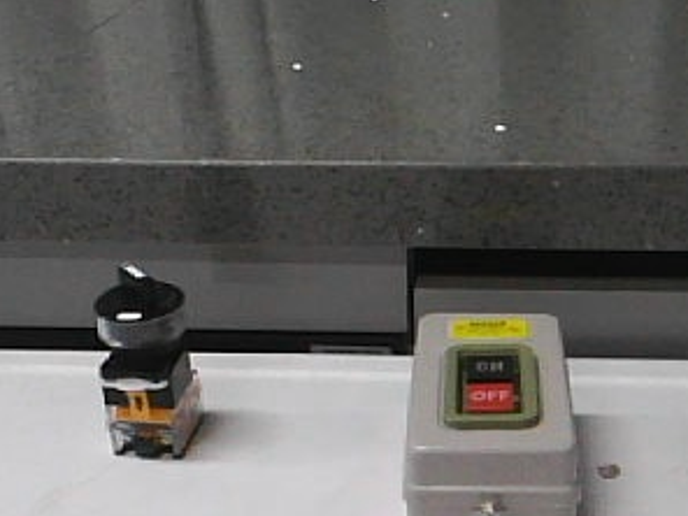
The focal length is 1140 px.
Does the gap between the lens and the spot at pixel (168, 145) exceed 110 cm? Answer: No.
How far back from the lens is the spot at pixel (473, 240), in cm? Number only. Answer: 49.9
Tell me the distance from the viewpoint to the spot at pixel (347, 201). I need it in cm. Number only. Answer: 50.0
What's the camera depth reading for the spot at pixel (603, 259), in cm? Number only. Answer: 51.8
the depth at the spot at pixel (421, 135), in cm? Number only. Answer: 52.7
